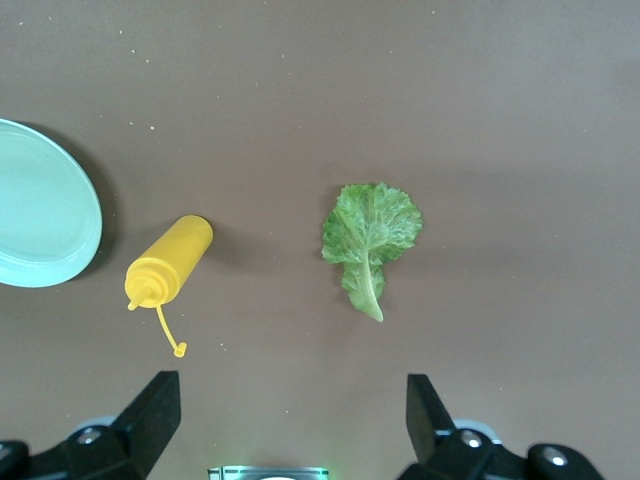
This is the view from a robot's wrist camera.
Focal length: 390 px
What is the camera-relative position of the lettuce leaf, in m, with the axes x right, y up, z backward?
(0.062, 0.023, -0.458)
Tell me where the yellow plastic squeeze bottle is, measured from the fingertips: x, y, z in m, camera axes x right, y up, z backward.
(-0.127, 0.035, -0.168)
